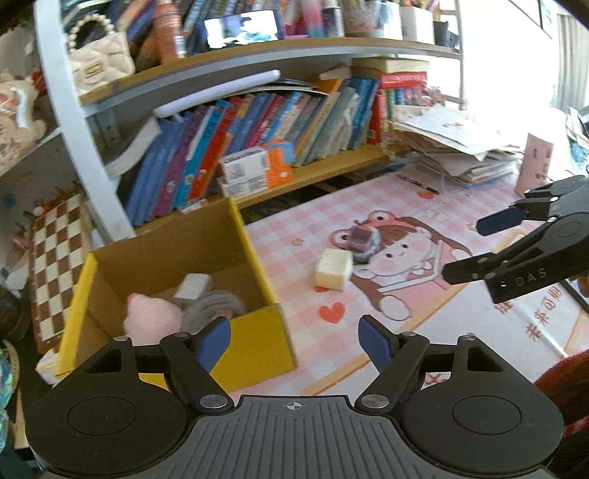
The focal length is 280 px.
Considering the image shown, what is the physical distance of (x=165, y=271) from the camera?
0.39 m

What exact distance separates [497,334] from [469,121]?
2.184 ft

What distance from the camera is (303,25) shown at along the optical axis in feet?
1.35

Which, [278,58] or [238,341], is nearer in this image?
[238,341]

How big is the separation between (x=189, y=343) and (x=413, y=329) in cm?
28.4

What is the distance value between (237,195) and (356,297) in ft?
0.99

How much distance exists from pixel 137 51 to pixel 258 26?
22.4 cm

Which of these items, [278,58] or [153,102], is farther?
[153,102]

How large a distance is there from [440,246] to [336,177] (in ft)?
1.42

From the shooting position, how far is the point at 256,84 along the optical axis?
382 mm

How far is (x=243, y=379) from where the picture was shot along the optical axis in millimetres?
263

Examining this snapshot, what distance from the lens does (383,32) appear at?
41.0 cm

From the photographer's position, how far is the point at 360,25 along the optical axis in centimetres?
41.2

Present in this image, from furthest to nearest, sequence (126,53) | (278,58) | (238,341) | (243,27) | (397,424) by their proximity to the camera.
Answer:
(278,58) → (243,27) → (126,53) → (238,341) → (397,424)

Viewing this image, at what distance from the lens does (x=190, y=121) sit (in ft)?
1.48

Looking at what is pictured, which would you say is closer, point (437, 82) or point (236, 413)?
point (236, 413)

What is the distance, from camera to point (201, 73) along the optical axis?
436 millimetres

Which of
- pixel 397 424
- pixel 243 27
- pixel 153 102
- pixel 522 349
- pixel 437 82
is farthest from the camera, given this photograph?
pixel 437 82

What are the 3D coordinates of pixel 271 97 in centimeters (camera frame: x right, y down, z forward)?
(-5.0, -31.8, 49.2)

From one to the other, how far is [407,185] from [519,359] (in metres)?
0.44

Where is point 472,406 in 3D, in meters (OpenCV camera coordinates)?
(0.044, 0.038, 0.050)

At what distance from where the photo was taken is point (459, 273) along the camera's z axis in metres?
0.18

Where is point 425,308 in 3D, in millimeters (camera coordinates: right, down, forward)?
(168, 70, 325)
